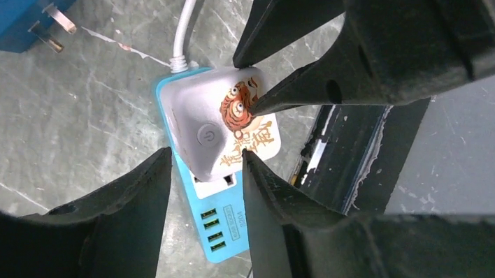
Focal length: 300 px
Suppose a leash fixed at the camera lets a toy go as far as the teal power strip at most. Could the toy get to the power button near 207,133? yes
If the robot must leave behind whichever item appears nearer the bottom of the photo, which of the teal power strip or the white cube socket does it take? the white cube socket
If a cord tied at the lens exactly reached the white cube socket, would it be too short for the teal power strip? yes
